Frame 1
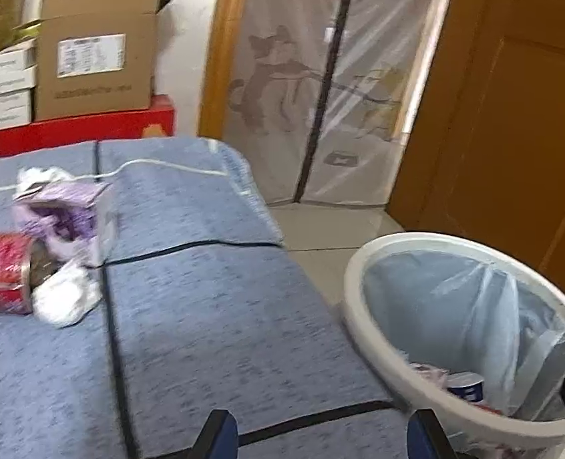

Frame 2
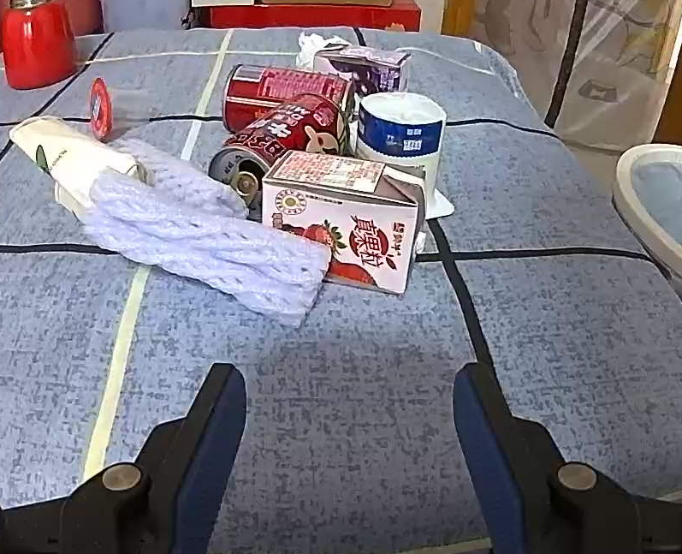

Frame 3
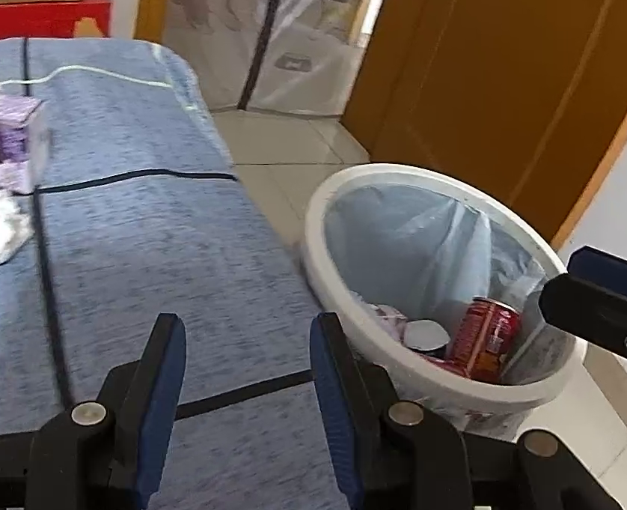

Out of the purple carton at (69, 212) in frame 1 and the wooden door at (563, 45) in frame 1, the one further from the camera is the wooden door.
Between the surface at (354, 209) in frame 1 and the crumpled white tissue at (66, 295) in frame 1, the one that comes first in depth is the crumpled white tissue at (66, 295) in frame 1.
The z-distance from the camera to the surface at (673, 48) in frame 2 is 129.6 cm.
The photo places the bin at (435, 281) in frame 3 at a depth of 44.3 cm.
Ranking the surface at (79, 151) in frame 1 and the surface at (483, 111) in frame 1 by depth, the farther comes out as the surface at (483, 111) in frame 1.
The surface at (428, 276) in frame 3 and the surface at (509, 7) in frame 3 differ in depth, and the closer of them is the surface at (428, 276) in frame 3.
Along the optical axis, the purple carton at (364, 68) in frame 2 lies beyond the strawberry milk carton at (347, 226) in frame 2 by 14.1 cm.
